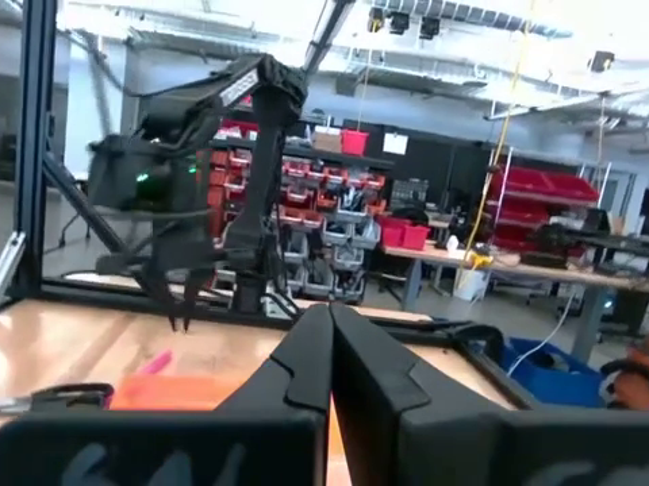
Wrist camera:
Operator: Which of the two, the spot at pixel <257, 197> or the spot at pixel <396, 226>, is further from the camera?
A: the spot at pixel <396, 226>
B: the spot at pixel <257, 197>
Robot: A
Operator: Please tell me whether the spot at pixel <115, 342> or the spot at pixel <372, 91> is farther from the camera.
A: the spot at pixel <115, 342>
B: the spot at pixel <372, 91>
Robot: B
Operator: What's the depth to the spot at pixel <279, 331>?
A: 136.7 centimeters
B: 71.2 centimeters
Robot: B
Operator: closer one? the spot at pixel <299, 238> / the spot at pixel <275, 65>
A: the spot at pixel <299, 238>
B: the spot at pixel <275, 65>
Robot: B
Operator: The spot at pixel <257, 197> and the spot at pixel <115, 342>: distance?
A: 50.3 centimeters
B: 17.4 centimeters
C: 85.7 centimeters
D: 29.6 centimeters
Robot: D
